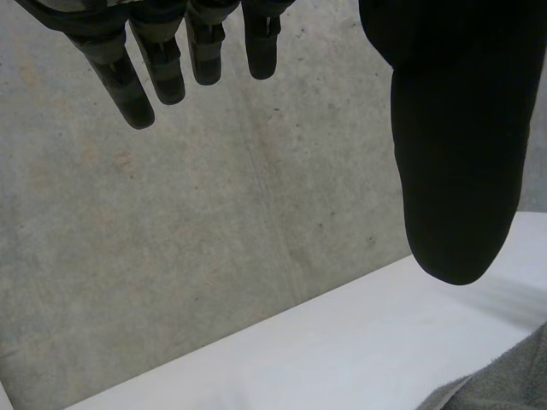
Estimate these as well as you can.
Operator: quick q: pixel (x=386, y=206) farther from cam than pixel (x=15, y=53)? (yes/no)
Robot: yes
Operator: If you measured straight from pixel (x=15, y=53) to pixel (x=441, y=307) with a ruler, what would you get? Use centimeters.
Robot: 85.2
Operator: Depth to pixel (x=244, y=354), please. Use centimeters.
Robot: 63.7
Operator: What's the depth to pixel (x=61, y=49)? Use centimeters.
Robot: 59.3
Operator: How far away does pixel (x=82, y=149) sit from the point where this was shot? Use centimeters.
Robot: 61.3
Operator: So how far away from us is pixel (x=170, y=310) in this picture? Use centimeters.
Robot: 67.5
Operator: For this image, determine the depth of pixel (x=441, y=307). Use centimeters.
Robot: 56.8
